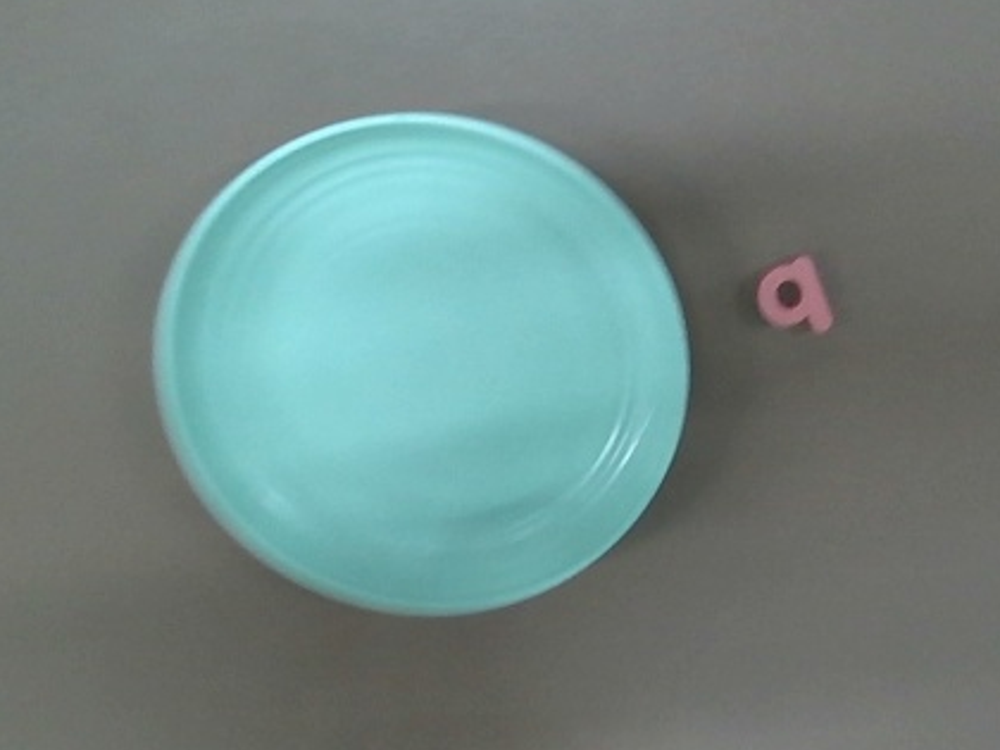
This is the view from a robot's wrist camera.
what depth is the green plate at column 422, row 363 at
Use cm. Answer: 36.3
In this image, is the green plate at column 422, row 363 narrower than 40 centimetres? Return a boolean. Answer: true
